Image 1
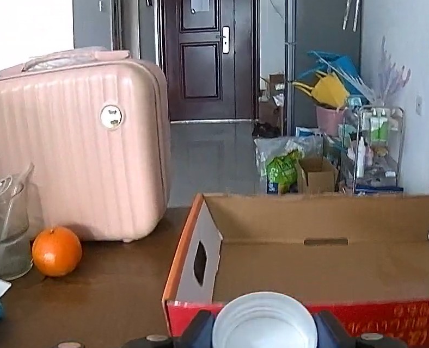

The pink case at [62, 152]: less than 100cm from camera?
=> Yes.
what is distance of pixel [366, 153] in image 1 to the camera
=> 200cm.
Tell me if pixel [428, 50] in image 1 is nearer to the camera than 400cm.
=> Yes.
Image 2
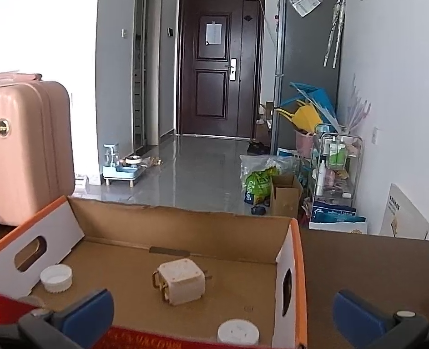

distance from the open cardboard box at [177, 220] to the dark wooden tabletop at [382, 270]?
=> 30cm.
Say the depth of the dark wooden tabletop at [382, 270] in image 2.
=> 43cm.
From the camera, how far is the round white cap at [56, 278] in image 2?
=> 36cm.
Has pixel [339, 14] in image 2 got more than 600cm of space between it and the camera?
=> No.
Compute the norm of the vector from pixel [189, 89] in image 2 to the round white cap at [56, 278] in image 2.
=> 460cm.
